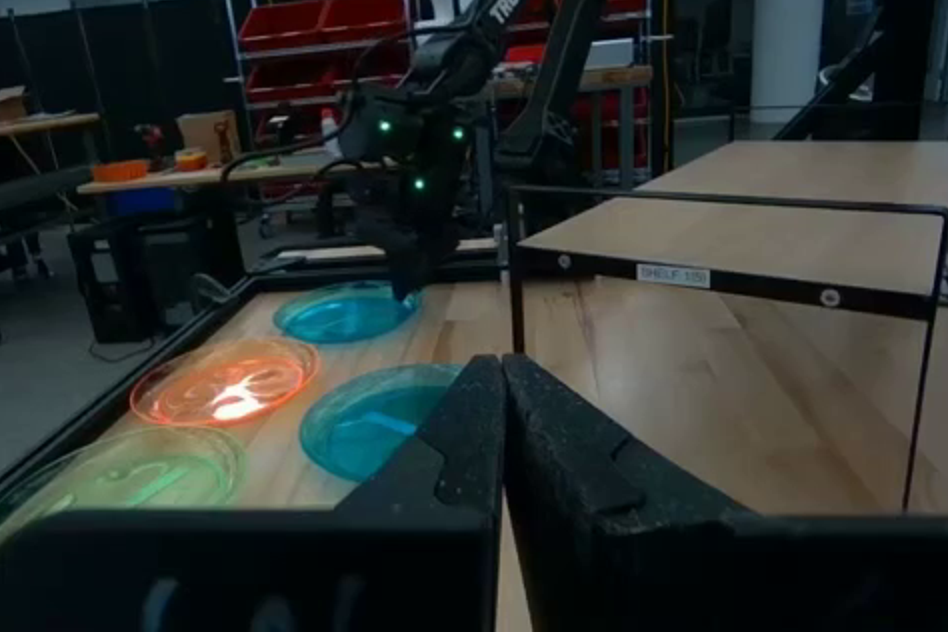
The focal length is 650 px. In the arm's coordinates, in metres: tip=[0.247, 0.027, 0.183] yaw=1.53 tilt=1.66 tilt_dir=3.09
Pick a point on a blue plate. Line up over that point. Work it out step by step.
Blue plate: at (359, 423)
Spot straight below the gripper: below the picture
Gap right in the picture ≈ -0.095 m
Gap up in the picture ≈ 0.335 m
Picture right, in the arm's axes = (cos(yaw), sin(yaw)) = (cos(1.53), sin(1.53)) = (0.041, 0.999)
Picture up, in the arm's axes = (-sin(yaw), cos(yaw)) = (-0.999, 0.041)
Move = gap right × picture right + gap up × picture up = -0.095 × (0.041, 0.999) + 0.335 × (-0.999, 0.041) = (-0.339, -0.081) m
Goal = tip + move = (0.247, 0.027) + (-0.339, -0.081) = (-0.092, -0.054) m
Length of the move = √((-0.339)² + (-0.081)²) = 0.349 m
Lined up already (within 0.02 m)? 0.349 ≥ 0.02, so no
